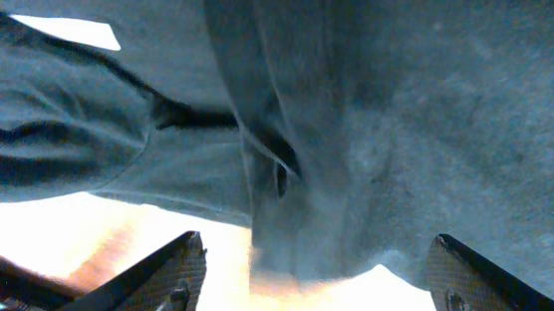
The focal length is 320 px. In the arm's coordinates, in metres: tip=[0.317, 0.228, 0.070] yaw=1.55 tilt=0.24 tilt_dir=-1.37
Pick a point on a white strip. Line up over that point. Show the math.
White strip: pixel (92, 33)
Where the gripper would land: (348, 146)
Offset right in the picture ≈ -0.128 m
Offset up in the picture ≈ 0.044 m
Picture right, in the arm's axes = (cos(yaw), sin(yaw)) = (cos(1.55), sin(1.55)) = (0.021, 1.000)
Picture up, in the arm's axes = (-sin(yaw), cos(yaw)) = (-1.000, 0.021)
Move = offset right × picture right + offset up × picture up = -0.128 × (0.021, 1.000) + 0.044 × (-1.000, 0.021) = (-0.047, -0.127) m
New position = tip + move = (0.317, 0.228) + (-0.047, -0.127) = (0.270, 0.101) m
Distance to move = √((-0.047)² + (-0.127)²) = 0.135 m
Already lined up (within 0.02 m)? 0.135 ≥ 0.02, so no
